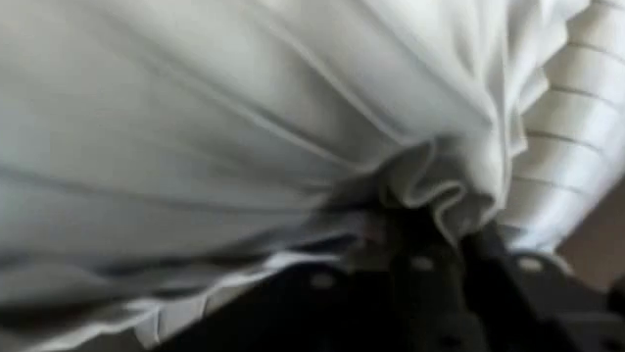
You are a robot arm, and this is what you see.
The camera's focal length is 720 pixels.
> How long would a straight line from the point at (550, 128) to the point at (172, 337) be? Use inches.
4.3 inches
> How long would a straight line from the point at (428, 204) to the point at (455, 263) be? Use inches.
0.7 inches
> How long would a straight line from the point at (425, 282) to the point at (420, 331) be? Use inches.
0.9 inches
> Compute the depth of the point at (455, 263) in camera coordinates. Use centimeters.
13.3 centimeters
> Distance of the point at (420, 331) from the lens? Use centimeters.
10.0 centimeters
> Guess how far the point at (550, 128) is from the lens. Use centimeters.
17.3 centimeters
